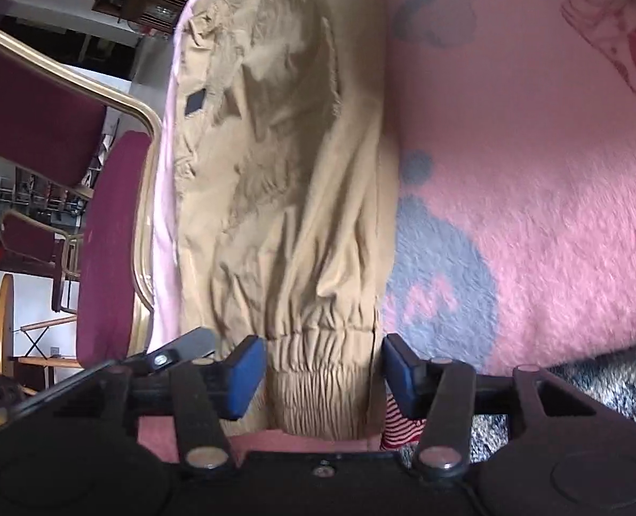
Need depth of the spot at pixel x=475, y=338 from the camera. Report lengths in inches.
5.7 in
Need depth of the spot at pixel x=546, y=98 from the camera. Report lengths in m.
0.130 m
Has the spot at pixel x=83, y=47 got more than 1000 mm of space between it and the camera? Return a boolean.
true
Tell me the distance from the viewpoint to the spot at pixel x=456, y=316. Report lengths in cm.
15.4 cm
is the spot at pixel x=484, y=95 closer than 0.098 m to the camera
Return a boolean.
false
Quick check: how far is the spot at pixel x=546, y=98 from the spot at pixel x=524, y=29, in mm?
39 mm
